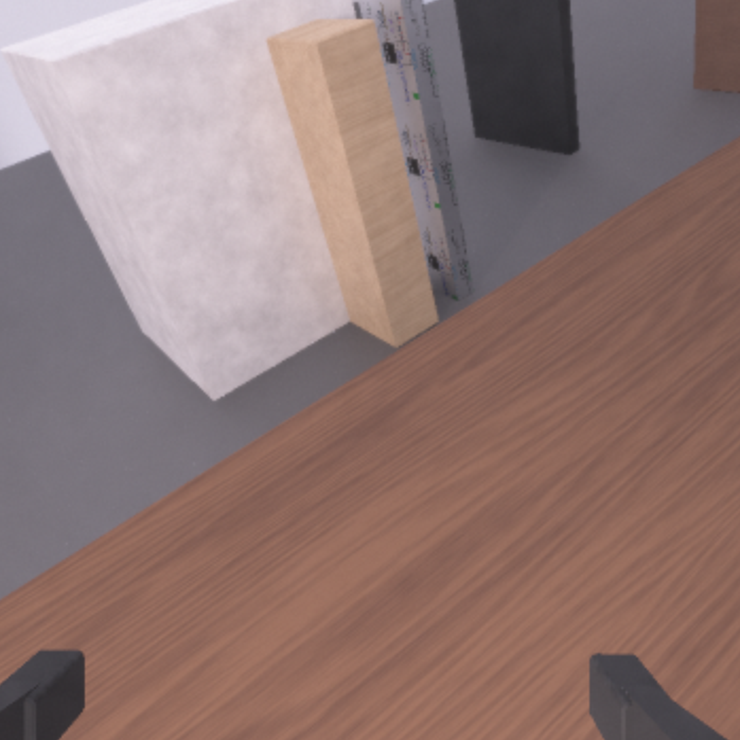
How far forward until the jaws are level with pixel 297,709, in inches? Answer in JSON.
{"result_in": 9.2}
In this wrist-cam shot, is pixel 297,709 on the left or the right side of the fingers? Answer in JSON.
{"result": "left"}
